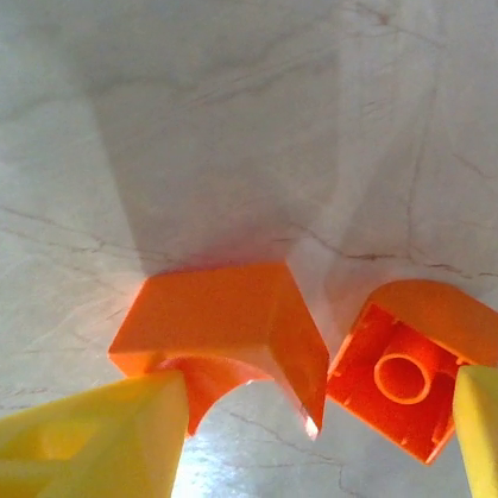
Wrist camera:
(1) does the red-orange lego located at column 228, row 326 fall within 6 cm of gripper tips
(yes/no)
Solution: yes
